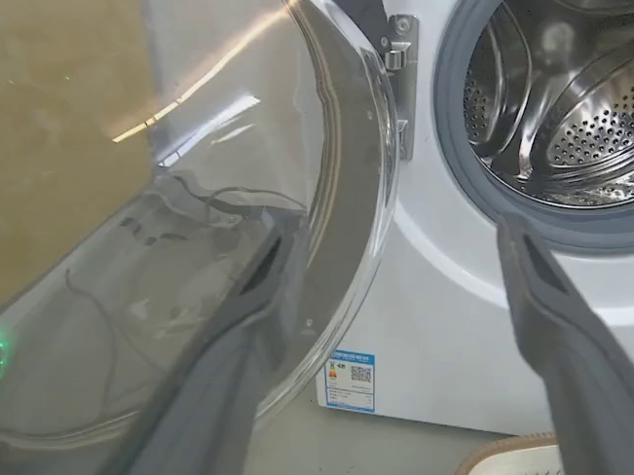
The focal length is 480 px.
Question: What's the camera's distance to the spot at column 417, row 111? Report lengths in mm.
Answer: 445

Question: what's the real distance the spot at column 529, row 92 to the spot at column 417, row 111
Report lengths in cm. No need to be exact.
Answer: 40

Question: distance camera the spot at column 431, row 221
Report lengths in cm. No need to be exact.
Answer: 50

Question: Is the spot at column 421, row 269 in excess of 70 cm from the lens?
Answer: no

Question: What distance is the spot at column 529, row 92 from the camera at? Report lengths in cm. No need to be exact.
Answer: 73

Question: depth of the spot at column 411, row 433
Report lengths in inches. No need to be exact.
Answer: 26

